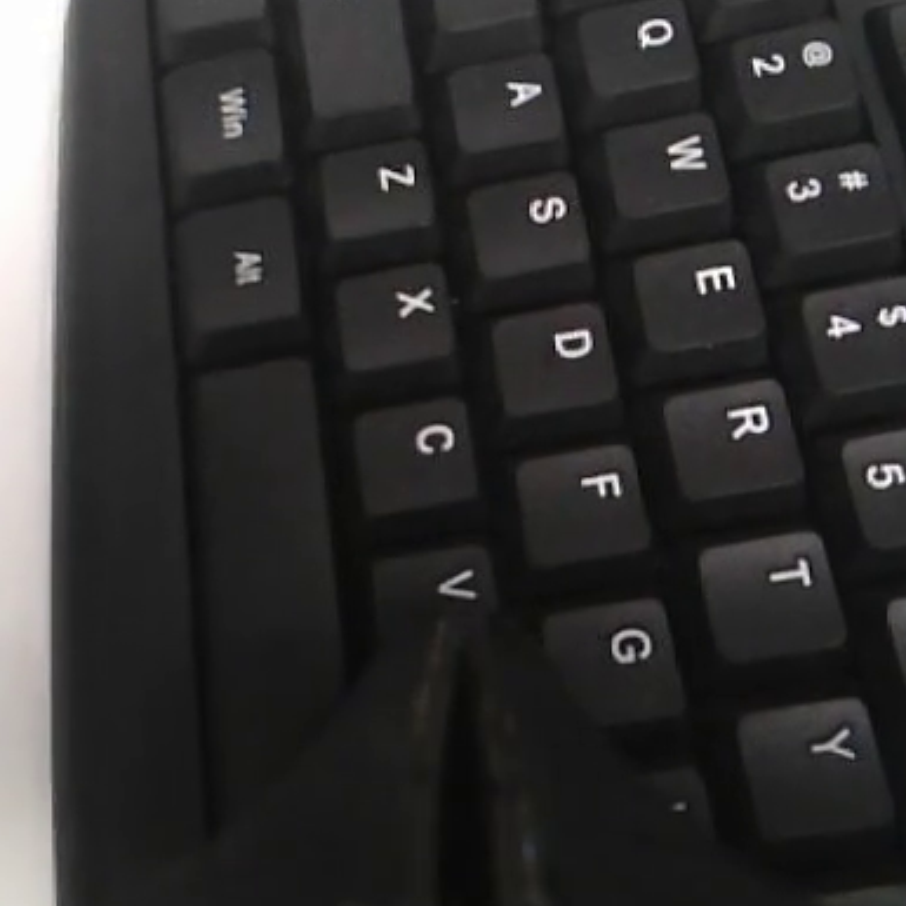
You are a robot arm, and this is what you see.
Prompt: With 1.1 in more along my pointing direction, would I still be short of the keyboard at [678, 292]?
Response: yes

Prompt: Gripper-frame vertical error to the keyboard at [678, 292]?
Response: It's 1.6 in up.

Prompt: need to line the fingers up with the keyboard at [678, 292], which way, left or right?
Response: Confirmed: right.

